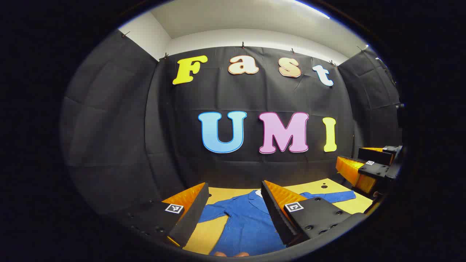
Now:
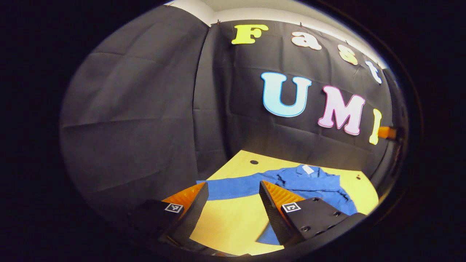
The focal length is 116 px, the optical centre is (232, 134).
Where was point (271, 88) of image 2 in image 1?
[208, 129]
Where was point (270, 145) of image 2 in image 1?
[219, 178]
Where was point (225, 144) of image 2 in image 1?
[182, 182]
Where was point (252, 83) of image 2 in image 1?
[192, 126]
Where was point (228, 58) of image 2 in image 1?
[170, 101]
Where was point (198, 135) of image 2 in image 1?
[156, 176]
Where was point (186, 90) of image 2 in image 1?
[138, 137]
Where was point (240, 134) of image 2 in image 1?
[192, 172]
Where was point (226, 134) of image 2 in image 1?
[179, 174]
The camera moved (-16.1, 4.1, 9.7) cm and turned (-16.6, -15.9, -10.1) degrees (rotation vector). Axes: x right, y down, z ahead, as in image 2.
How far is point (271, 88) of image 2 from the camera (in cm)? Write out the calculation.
Same point in image 1: (208, 129)
Lens distortion: too large to triangulate
Estimated depth ≈ 65.1 cm
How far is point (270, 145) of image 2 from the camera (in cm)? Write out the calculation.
Same point in image 1: (219, 178)
Lens distortion: too large to triangulate
Estimated depth ≈ 75.5 cm
